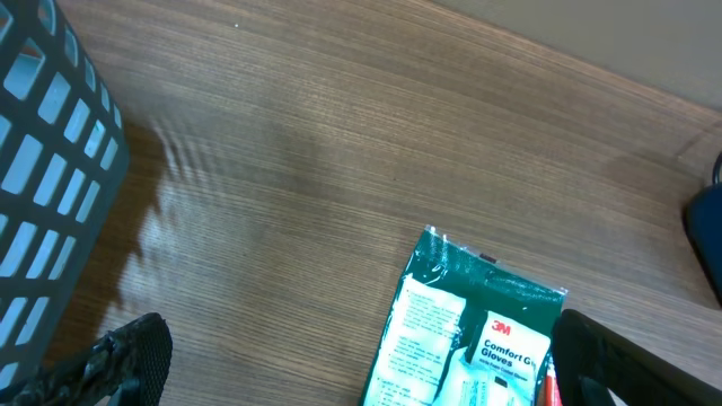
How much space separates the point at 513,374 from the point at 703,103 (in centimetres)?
39.4

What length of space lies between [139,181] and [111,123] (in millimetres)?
63

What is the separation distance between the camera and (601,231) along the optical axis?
35.0 cm

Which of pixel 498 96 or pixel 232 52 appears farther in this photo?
pixel 498 96

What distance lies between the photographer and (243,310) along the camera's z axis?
27.7cm

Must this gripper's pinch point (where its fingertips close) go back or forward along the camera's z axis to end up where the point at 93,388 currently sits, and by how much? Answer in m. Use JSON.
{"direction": "back", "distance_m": 0.029}

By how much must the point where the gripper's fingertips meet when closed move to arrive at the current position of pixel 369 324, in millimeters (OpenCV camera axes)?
(7, 62, 195)

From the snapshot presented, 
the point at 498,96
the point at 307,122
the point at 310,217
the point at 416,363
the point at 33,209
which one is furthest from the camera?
the point at 498,96

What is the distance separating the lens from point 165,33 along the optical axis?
33.3 centimetres

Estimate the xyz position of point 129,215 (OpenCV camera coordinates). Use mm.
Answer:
(-181, 9, 282)

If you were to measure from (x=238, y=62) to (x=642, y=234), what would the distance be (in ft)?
1.386

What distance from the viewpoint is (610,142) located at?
38.2 cm

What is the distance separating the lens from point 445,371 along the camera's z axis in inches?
10.85

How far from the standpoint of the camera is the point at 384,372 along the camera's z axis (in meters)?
0.271

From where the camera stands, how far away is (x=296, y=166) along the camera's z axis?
1.041 ft

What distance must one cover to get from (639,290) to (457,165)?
207mm

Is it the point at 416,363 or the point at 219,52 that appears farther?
the point at 219,52

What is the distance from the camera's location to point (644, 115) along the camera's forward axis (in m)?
0.400

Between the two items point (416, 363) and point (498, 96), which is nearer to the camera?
point (416, 363)

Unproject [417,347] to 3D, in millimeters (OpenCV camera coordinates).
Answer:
(43, 110, 278)

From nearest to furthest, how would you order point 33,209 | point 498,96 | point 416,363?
point 33,209 → point 416,363 → point 498,96

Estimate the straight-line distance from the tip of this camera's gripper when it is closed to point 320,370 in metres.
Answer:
0.204

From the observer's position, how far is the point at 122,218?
0.922 feet

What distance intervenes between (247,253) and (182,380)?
0.099 metres

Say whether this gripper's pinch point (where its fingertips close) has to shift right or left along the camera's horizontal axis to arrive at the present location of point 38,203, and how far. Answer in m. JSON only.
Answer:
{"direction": "left", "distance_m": 0.163}

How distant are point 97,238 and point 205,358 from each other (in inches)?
4.80

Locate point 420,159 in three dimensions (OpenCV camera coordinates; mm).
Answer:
(54, -41, 339)
